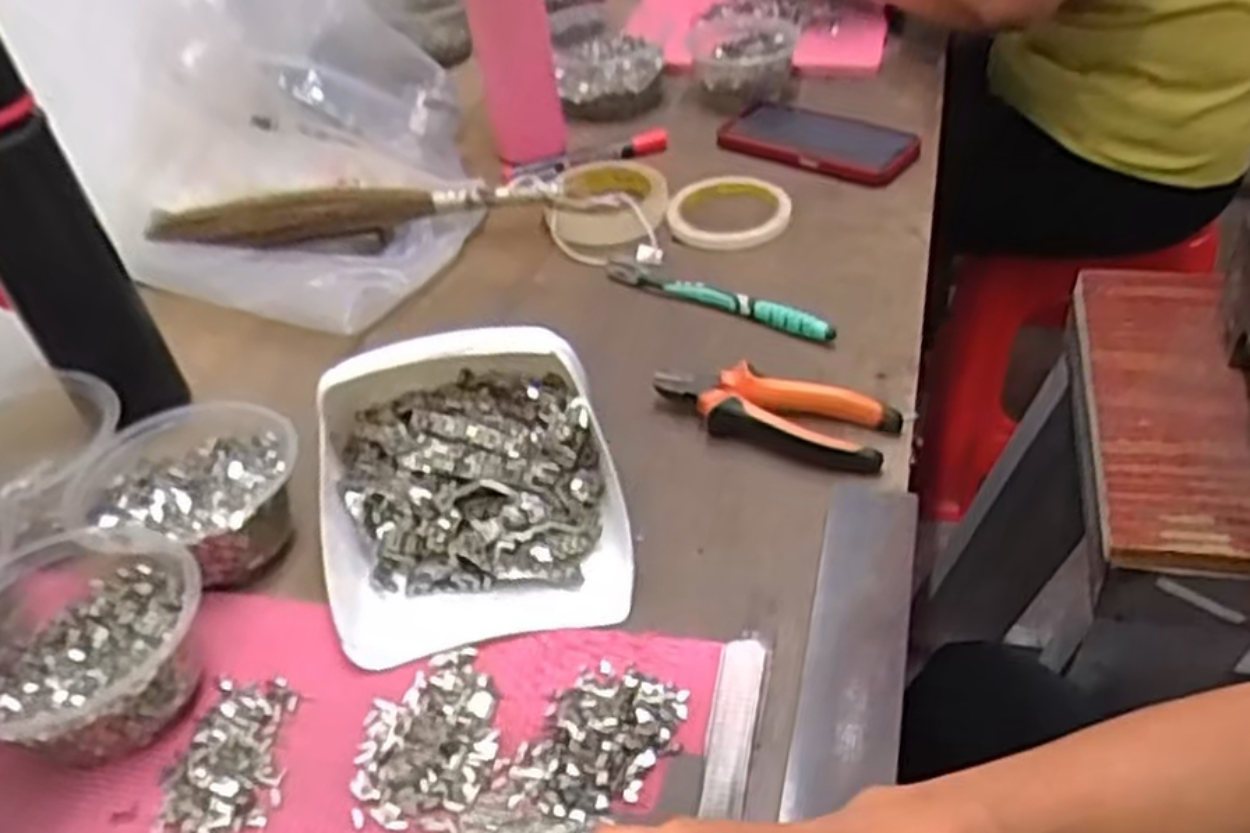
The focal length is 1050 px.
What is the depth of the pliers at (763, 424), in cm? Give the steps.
Edge pixels: (653, 389), (883, 455)
Physical size across the line of sight ≈ 14.6 cm
Apparent size = sqrt((883 - 653)^2 + (455 - 389)^2) = 239 px
Distance = focal length * physical size / apparent size = 1050 * 14.6 / 239 = 64.1 cm
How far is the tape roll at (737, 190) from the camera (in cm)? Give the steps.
Edge pixels: (665, 213), (792, 213)
Physical size across the line of sight ≈ 10.1 cm
Apparent size = 792 - 665 = 127 px
Distance = focal length * physical size / apparent size = 1050 * 10.1 / 127 = 83.5 cm
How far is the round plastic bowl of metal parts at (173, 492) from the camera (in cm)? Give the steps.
Edge pixels: (70, 497), (289, 497)
Physical size across the line of sight ≈ 12.2 cm
Apparent size = 289 - 70 = 219 px
Distance = focal length * physical size / apparent size = 1050 * 12.2 / 219 = 58.5 cm
